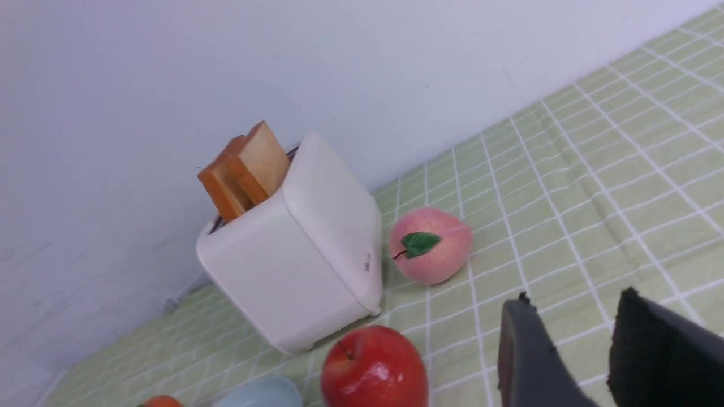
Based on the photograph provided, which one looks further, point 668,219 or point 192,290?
point 192,290

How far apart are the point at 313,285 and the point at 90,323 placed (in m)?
0.793

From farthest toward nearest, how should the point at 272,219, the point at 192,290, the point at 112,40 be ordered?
the point at 192,290 → the point at 112,40 → the point at 272,219

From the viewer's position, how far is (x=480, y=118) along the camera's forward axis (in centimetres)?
77.8

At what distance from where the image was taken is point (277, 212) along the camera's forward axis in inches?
18.34

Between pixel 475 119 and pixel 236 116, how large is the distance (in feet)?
1.219

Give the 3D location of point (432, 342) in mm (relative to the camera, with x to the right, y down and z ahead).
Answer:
(52, 114, 450)

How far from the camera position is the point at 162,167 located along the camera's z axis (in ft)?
2.833

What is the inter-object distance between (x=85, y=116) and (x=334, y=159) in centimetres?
47.1

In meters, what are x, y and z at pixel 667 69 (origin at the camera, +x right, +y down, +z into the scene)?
(0.340, -0.166, 0.595)

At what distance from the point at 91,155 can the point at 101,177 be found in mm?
40

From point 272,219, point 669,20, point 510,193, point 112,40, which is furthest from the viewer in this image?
point 112,40

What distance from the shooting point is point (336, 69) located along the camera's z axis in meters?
0.759

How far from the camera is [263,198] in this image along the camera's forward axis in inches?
19.32

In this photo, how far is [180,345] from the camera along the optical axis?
81.0 centimetres

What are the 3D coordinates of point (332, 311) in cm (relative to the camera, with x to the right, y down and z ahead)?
(-3.9, 9.7, 50.4)

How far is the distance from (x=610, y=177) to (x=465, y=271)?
16.3 centimetres

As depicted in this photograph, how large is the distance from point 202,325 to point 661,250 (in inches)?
26.51

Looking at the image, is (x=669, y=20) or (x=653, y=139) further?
(x=669, y=20)

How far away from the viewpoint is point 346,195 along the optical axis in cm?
58.9

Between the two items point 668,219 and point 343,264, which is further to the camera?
point 343,264

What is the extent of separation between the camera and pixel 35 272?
100.7cm

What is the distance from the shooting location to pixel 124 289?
3.316 ft
